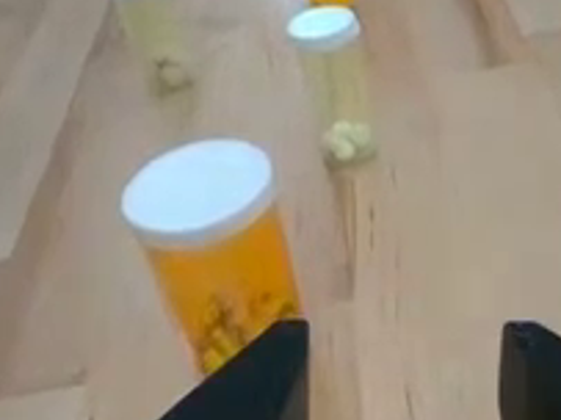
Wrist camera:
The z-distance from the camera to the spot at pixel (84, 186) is 405 millimeters.
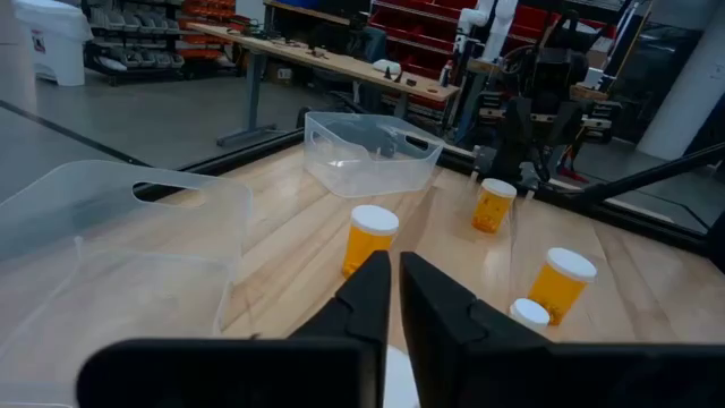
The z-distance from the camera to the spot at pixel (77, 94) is 2902 millimeters.
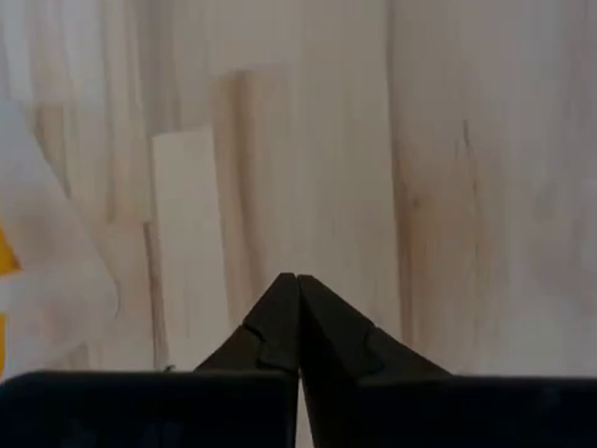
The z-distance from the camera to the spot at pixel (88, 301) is 236 millimeters.
